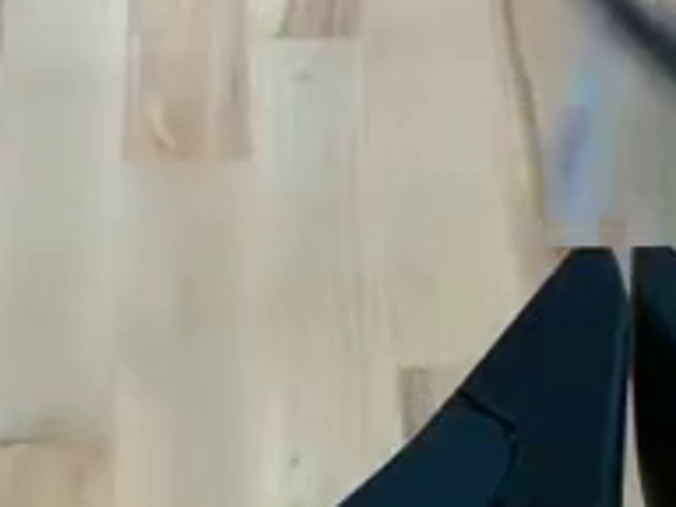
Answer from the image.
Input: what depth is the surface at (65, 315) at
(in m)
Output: 0.389 m
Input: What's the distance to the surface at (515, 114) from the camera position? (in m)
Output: 0.418 m
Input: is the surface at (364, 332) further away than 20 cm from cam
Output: Yep
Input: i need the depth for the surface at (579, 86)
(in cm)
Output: 42.3 cm
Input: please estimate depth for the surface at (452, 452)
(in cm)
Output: 6.9 cm
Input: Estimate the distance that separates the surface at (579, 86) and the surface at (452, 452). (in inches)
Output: 14.6 in
